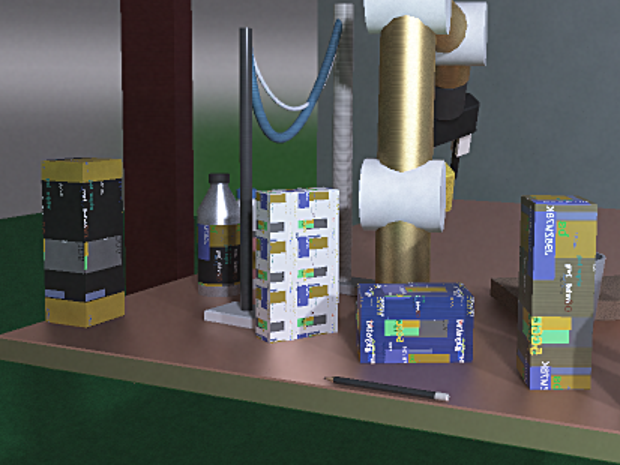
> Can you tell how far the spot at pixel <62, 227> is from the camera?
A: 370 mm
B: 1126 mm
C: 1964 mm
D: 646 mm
B
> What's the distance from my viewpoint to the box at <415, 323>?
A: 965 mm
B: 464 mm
A
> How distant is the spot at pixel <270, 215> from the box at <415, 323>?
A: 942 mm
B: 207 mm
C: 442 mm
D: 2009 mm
B
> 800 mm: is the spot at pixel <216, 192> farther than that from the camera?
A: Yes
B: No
A
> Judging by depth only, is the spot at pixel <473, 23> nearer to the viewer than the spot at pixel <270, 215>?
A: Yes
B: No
B
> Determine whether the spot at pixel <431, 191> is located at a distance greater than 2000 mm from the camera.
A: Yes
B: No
B
